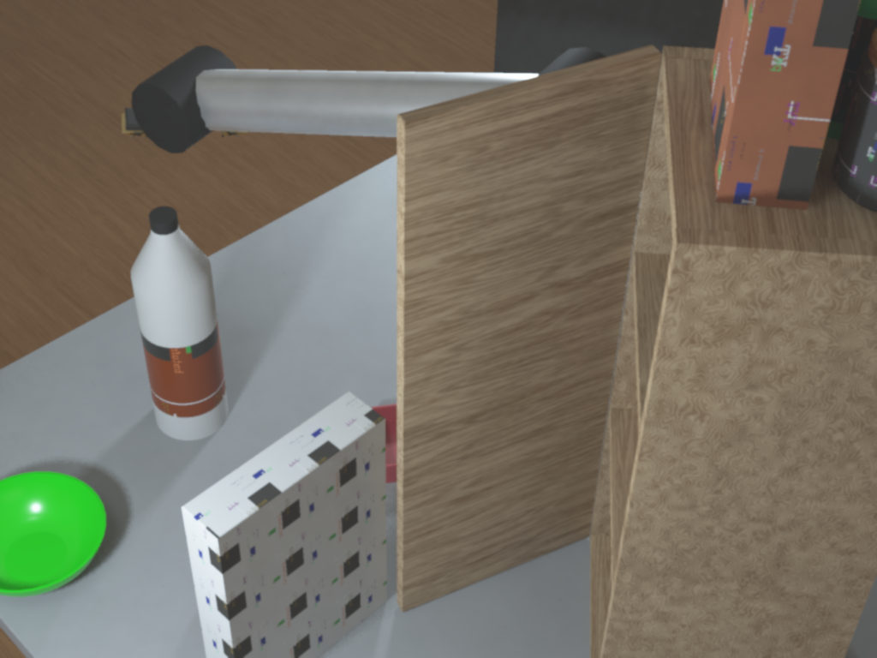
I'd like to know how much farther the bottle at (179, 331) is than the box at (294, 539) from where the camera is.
approximately 25 cm
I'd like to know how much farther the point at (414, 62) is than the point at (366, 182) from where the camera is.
approximately 169 cm
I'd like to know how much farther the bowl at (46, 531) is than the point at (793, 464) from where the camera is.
approximately 46 cm
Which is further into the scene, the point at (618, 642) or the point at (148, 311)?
the point at (148, 311)
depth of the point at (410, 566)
approximately 146 cm
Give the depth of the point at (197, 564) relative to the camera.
approximately 128 cm
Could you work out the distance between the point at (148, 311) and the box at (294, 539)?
approximately 37 cm
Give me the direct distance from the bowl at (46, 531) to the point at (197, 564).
approximately 37 cm
